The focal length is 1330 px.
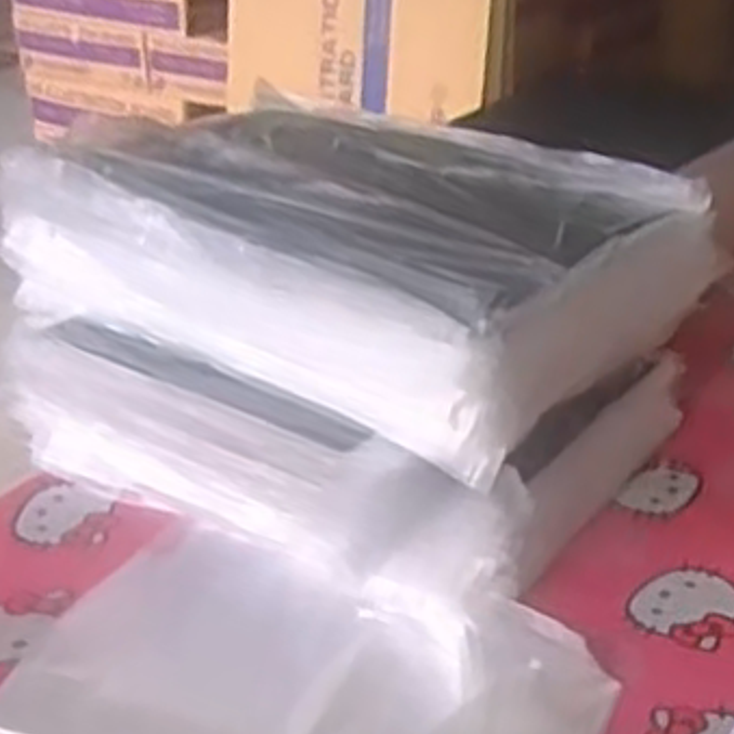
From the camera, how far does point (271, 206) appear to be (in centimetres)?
88.3

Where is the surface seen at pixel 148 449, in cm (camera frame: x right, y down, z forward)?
(-14.2, 5.5, 88.2)

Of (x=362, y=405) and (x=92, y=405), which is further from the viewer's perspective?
(x=92, y=405)

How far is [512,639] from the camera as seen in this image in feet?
2.547

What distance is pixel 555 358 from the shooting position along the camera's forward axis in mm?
807

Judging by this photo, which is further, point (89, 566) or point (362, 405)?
point (89, 566)

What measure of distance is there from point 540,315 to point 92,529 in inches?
15.19

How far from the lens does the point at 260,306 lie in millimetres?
837

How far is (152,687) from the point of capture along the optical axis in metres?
0.781

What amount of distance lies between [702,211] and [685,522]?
0.718 feet

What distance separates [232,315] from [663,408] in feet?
1.161

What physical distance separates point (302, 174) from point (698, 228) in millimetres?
282

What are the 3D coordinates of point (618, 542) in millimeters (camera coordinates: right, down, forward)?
(175, 122, 913)

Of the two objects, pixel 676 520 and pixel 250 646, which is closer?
pixel 250 646

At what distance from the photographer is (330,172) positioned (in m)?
0.976

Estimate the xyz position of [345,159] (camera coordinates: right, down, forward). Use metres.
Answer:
(-0.014, -0.149, 1.002)

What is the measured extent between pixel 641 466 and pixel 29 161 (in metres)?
0.482

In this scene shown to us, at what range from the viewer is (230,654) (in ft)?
2.662

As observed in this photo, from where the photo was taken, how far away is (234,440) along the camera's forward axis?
2.653 ft

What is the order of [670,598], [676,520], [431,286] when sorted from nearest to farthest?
1. [431,286]
2. [670,598]
3. [676,520]

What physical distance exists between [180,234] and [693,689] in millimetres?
419

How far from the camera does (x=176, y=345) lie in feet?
2.932

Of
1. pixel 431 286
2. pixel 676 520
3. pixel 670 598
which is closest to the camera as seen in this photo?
pixel 431 286
